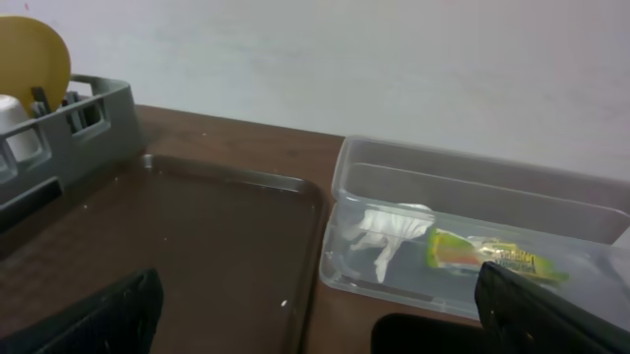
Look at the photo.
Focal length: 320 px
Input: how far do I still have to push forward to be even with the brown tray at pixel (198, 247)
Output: 7.8 inches
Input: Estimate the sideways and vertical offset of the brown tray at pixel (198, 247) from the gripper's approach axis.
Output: 4.7 inches left and 5.3 inches down
